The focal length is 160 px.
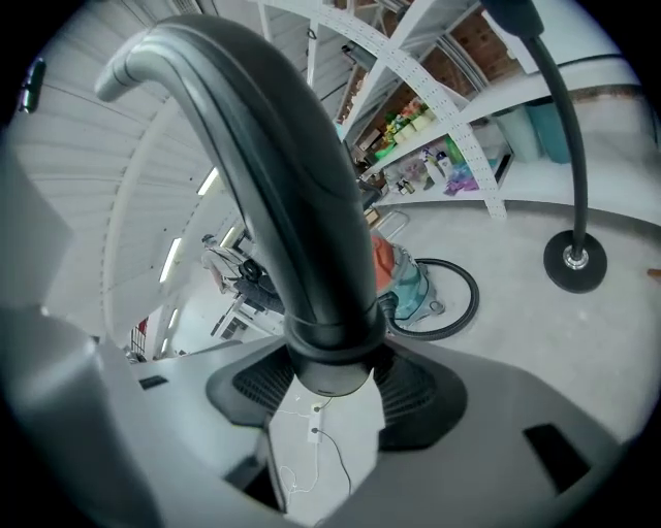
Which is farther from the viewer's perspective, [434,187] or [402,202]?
[402,202]

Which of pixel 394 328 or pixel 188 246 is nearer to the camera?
pixel 394 328

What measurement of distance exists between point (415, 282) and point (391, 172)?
70.17 inches

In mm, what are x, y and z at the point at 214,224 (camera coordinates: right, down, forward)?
(-3791, -1163, 4326)

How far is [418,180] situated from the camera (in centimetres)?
133.2

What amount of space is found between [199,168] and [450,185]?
3702 millimetres

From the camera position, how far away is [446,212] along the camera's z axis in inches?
41.03

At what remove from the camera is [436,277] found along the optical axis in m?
0.81

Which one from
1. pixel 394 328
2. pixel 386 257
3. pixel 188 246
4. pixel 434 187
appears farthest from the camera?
pixel 188 246

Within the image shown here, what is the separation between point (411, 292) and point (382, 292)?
15.2 centimetres

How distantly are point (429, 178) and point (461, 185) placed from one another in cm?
44.2

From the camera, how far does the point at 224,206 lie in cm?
416.6

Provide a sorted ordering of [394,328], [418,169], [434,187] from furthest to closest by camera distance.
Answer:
[418,169] → [434,187] → [394,328]

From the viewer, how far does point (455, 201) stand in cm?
101.7

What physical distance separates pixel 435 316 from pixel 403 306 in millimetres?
199

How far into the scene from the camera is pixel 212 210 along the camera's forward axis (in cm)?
368.3

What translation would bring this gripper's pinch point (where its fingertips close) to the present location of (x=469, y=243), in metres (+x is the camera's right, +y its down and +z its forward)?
(0.813, -0.147, 0.629)

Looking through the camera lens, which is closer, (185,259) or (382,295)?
(382,295)

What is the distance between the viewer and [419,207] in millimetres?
1419

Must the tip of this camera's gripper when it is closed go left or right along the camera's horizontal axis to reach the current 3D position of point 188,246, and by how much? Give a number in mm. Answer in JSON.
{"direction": "left", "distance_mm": 4183}

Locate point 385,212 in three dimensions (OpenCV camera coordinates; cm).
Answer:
(73.3, -63.3, 198.7)

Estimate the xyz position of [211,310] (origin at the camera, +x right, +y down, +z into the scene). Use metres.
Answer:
(-4.508, 1.920, 4.886)

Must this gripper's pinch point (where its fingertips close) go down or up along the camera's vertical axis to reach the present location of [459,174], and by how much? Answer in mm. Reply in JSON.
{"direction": "up", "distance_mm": 603}

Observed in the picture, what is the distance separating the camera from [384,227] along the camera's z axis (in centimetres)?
179.0

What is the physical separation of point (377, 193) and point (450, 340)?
1248mm

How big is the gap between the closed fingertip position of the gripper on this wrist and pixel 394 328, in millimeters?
525

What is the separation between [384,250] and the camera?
2.164 ft
